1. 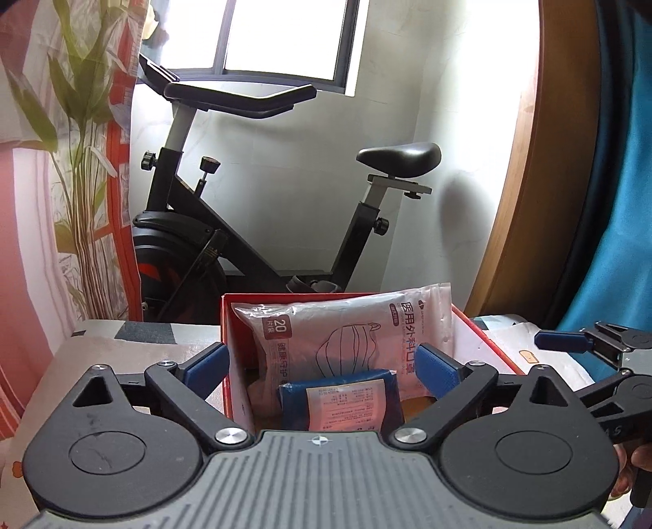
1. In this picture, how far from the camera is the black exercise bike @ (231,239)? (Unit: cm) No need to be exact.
About 82 cm from the camera.
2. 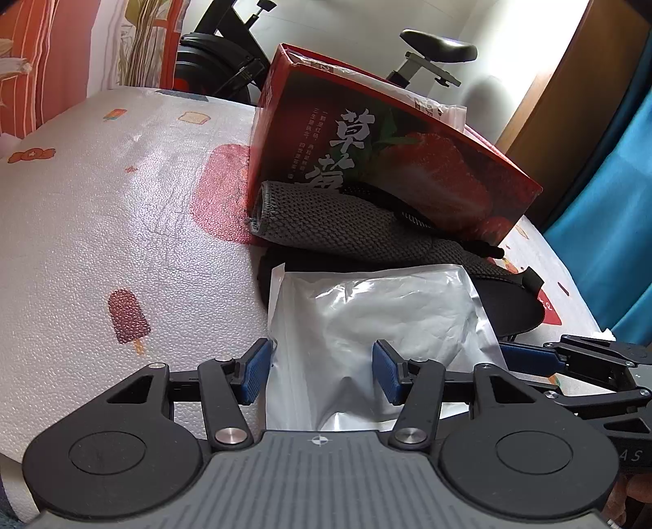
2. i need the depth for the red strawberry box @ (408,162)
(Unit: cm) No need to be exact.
Roughly 24 cm from the viewpoint.
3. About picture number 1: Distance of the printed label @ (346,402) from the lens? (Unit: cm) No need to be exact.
The printed label @ (346,402) sits about 29 cm away.
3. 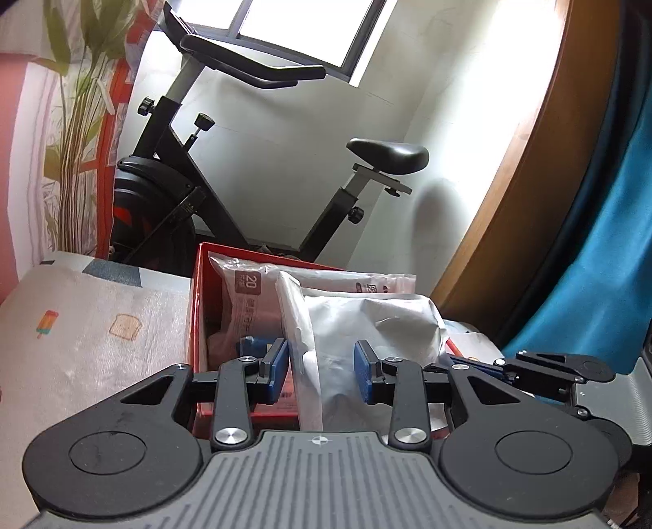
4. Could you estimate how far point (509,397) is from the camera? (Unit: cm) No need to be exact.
It's 7 cm away.
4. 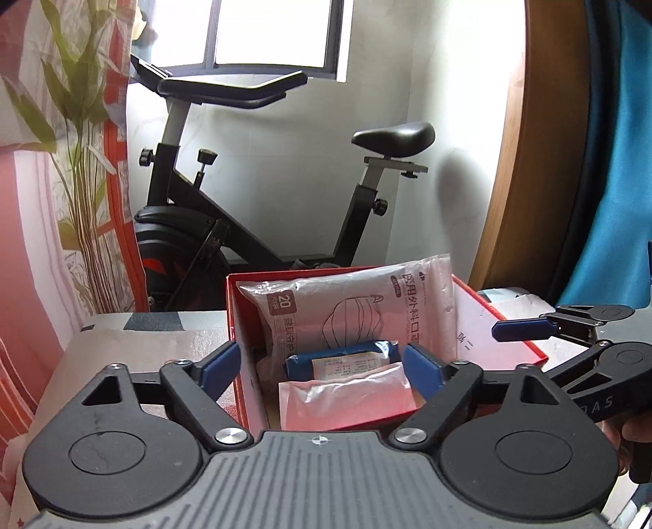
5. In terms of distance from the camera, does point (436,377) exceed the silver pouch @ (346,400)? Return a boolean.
false
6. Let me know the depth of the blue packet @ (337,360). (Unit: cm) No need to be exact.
Around 31 cm.
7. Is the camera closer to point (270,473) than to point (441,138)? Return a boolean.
true
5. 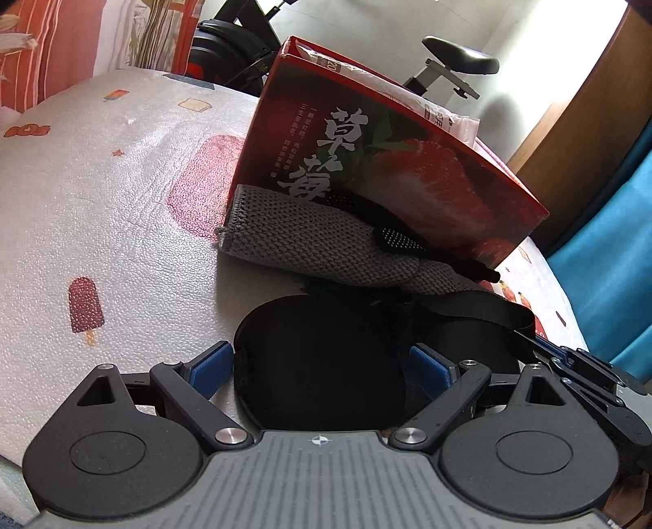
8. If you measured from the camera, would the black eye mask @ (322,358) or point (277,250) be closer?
The black eye mask @ (322,358) is the nearer one.
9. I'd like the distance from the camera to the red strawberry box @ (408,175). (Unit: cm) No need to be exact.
Its depth is about 22 cm.
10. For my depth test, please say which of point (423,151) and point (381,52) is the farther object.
That would be point (381,52).
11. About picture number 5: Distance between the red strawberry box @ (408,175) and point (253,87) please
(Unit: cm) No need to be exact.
75 cm or so.
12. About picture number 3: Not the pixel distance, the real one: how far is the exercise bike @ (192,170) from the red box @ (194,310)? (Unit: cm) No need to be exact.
I get 65 cm.
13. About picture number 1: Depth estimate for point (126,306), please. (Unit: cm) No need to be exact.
Looks like 59 cm.
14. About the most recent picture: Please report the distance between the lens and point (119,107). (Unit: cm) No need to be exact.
Maybe 26 cm.
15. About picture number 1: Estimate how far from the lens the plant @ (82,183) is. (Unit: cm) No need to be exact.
Roughly 38 cm.
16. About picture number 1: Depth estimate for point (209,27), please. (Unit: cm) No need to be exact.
85 cm from the camera.
